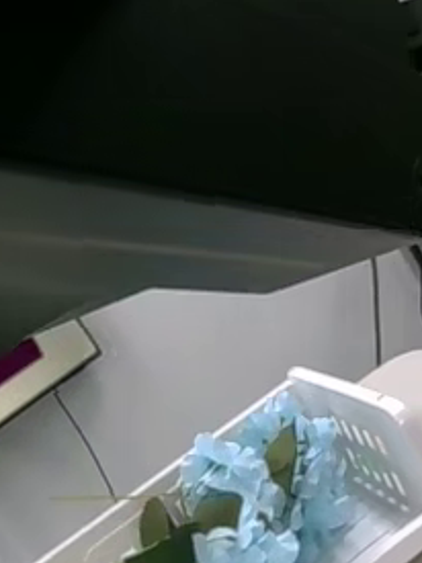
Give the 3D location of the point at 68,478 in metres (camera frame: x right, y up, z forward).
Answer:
(-0.402, -0.561, 2.300)

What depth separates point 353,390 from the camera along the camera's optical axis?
704 millimetres

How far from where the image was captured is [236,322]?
2.457 meters

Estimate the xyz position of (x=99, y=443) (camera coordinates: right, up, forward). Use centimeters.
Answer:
(-32.0, -47.1, 234.4)

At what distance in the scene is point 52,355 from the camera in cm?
224.8

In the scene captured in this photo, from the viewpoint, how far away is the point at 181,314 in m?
2.414

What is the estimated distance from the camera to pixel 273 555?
1.929 feet

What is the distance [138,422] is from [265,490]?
171.6 centimetres

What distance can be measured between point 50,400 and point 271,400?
1553 mm

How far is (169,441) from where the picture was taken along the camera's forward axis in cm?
241.0

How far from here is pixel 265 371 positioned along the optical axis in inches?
97.96

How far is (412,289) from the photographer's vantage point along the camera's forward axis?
8.430ft

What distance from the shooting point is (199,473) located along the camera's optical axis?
2.428 feet

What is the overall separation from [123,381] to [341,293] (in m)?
0.729

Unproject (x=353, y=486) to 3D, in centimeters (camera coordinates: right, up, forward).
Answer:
(14.0, -20.2, 77.1)
